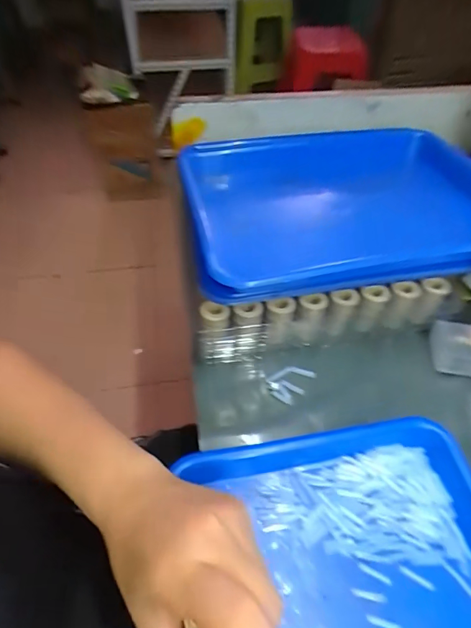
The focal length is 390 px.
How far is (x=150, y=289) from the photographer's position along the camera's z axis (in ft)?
5.154

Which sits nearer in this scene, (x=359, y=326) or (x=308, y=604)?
(x=308, y=604)

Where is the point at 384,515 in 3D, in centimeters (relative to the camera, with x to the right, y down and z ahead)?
(12.1, 16.3, 31.4)

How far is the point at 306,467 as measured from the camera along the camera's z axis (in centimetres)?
33.7

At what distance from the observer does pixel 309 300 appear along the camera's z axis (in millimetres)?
389

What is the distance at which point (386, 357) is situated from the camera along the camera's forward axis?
0.408 m

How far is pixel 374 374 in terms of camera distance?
0.399 meters

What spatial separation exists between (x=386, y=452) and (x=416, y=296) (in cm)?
15.7

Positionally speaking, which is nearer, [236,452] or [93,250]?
[236,452]

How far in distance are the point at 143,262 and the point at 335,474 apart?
130.2 cm

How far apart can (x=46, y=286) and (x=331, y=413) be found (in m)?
1.492

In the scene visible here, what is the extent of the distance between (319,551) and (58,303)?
1.567 meters

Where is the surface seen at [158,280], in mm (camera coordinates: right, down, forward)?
(-309, -133, 1549)

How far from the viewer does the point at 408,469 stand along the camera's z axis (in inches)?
13.05

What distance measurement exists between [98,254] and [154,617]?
1.488m

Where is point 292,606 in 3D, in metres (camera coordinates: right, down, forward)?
(0.042, 0.213, 0.282)

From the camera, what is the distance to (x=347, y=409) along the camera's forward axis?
377 millimetres

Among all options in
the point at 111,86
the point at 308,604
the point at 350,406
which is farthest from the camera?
the point at 111,86

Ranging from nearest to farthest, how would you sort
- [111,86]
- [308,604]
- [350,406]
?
[308,604], [350,406], [111,86]

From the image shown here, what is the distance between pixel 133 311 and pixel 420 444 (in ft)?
4.741

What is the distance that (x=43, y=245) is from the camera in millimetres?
1583

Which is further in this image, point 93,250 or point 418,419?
point 93,250

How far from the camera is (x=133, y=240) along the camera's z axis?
4.962 ft
